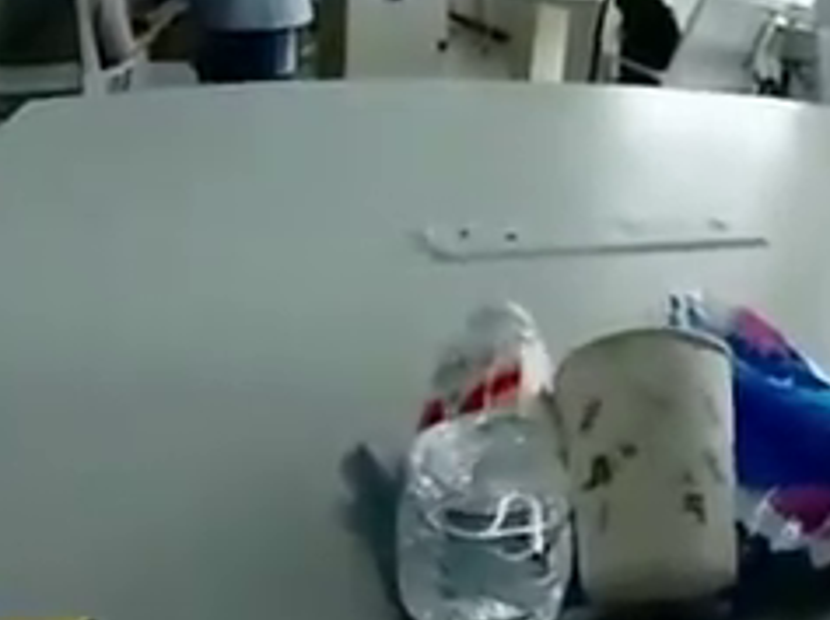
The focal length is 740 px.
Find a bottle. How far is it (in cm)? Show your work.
Position in the image: (481, 548)
Edges: (397, 530), (569, 530)
Size in the image = 569 - 397 = 172 px
True size ~ 5.7 cm
Depth = focal length * true size / size in the image = 740 * 5.7 / 172 = 24.5 cm
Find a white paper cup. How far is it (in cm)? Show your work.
Position in the image: (646, 415)
Edges: (641, 330), (648, 600)
Size in the image = sqrt((648 - 641)**2 + (600 - 330)**2) = 270 px
True size ~ 9.0 cm
Depth = focal length * true size / size in the image = 740 * 9.0 / 270 = 24.7 cm
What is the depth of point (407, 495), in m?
0.246
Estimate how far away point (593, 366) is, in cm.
25.2
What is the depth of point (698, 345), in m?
0.246
